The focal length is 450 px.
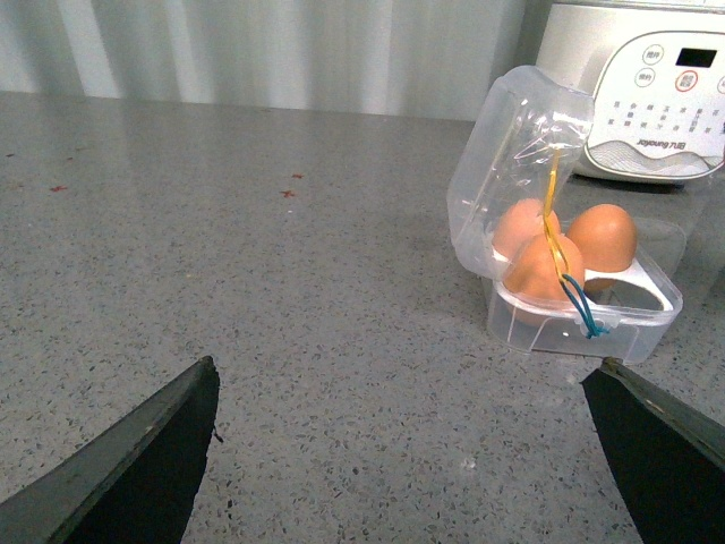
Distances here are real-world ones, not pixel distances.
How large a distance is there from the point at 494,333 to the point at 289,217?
0.679 feet

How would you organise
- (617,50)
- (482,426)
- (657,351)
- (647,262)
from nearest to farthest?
(482,426)
(657,351)
(647,262)
(617,50)

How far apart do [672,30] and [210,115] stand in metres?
0.576

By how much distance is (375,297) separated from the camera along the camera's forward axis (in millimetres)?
296

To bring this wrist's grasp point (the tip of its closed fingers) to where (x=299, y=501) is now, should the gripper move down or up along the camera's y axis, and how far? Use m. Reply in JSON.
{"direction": "down", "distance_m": 0.066}

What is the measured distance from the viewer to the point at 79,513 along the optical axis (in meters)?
0.059

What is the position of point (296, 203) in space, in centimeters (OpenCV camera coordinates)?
(-6.0, -6.9, 41.6)

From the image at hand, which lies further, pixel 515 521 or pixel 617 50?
pixel 617 50

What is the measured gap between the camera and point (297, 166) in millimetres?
503

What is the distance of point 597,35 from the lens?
0.438 meters

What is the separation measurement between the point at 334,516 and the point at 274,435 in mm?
46

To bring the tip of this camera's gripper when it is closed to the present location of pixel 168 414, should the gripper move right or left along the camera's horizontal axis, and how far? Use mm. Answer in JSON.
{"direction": "left", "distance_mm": 43}

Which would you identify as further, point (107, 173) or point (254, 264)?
point (107, 173)

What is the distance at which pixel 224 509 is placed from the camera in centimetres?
17.3

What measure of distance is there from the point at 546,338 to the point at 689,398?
0.077 metres

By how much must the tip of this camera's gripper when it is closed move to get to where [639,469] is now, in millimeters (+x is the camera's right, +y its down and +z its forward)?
(44, 15, -17)

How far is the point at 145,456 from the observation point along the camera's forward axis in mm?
71

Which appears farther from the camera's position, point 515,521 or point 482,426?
point 482,426

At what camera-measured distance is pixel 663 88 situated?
1.413ft

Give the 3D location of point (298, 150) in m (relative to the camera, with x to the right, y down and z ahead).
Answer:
(-0.077, -0.157, 0.552)

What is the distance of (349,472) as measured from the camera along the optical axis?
0.620 ft

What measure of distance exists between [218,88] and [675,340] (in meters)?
0.703

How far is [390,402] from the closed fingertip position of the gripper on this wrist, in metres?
0.127

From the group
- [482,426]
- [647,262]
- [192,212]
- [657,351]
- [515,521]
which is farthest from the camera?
[192,212]

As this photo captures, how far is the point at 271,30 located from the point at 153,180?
1.194 feet

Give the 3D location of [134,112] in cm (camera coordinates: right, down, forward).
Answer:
(-33.7, -24.5, 66.3)

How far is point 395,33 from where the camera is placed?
26.28 inches
